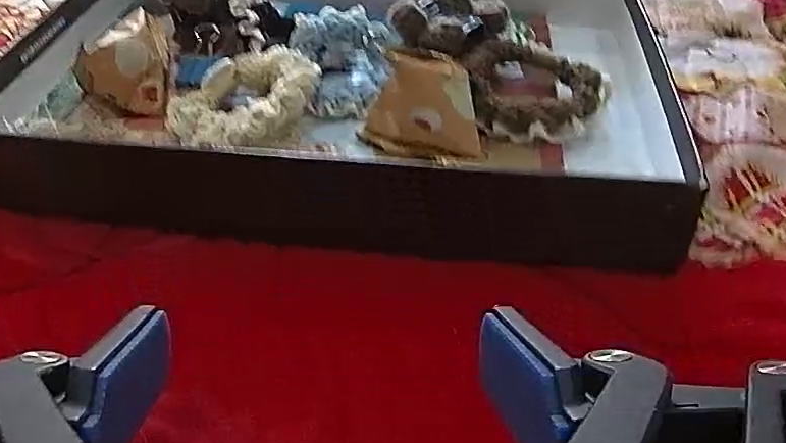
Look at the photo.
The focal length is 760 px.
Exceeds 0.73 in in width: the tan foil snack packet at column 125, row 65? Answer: yep
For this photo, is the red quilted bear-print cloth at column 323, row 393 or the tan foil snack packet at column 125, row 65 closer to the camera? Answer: the red quilted bear-print cloth
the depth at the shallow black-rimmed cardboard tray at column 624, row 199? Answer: 9.9 in
